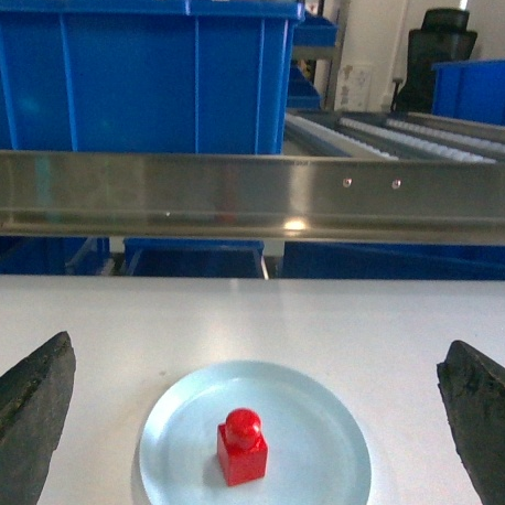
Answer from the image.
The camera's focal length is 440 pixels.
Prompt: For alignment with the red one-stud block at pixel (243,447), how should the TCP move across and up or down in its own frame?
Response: right: 0.007 m and down: 0.219 m

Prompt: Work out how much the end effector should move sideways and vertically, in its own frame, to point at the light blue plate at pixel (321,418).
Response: right: 0.079 m and down: 0.257 m

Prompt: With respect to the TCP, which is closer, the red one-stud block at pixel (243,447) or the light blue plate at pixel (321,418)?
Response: red one-stud block

